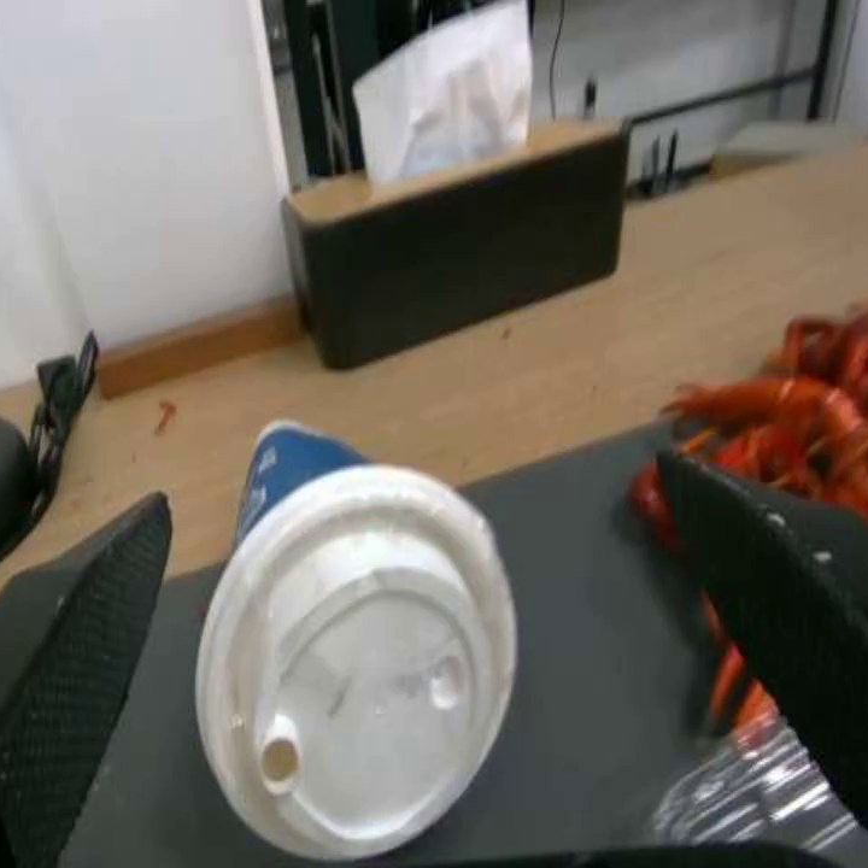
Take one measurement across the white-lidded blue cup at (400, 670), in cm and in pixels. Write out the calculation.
Real size ≈ 8.6 cm
Opposite edges: (206, 613), (509, 702)
Size in pixels = √((509 − 206)² + (702 − 613)²) = 316 px
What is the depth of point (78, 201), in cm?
39.3
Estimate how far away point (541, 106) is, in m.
2.448
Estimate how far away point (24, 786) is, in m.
0.073
